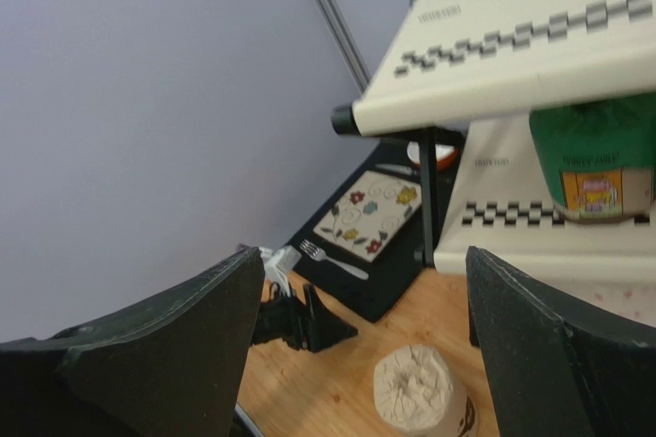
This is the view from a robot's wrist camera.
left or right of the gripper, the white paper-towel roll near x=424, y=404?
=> Right
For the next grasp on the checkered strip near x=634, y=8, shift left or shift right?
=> Right
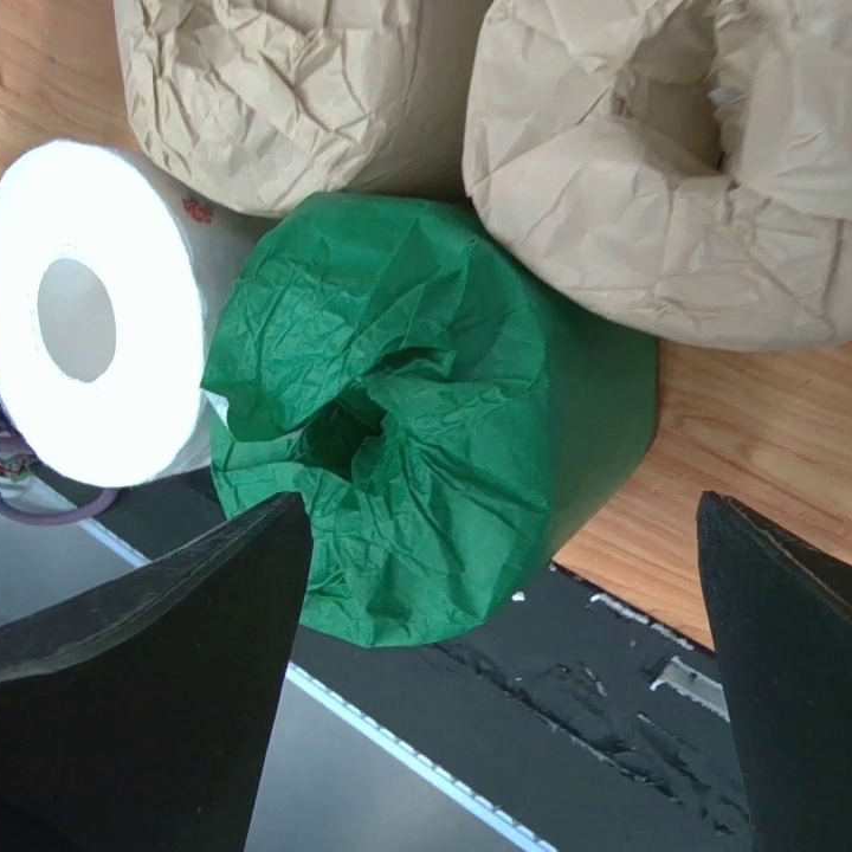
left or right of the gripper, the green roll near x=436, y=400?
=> Left
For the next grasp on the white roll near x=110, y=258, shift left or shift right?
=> Left
